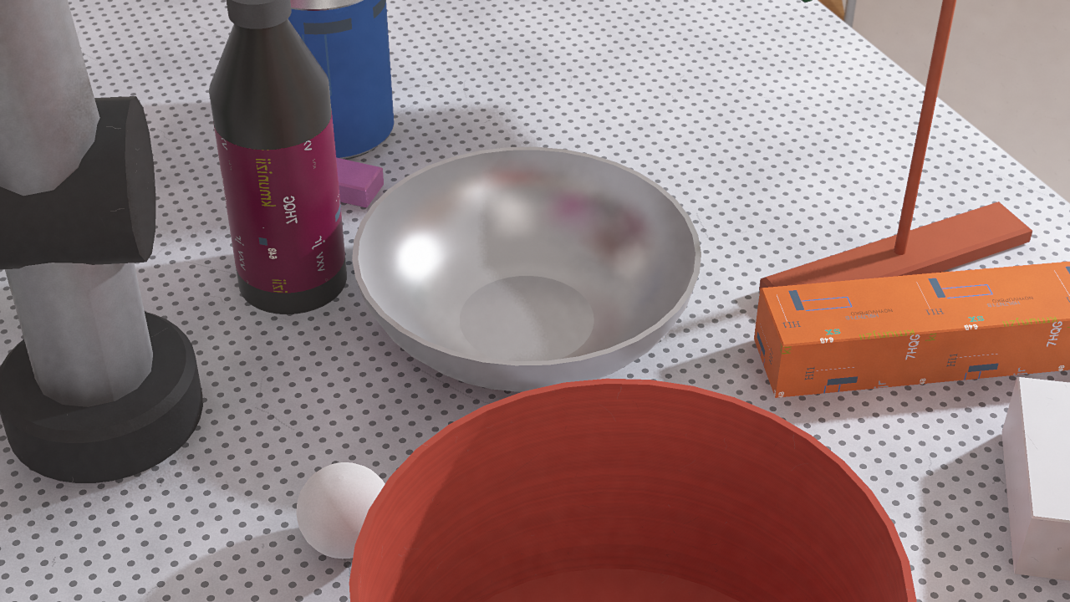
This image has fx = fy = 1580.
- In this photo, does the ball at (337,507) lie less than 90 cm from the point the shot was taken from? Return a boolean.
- true
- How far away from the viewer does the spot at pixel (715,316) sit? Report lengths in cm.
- about 84.1 cm
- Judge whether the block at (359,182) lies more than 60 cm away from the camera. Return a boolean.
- true
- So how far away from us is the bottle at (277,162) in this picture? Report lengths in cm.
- about 77.7 cm
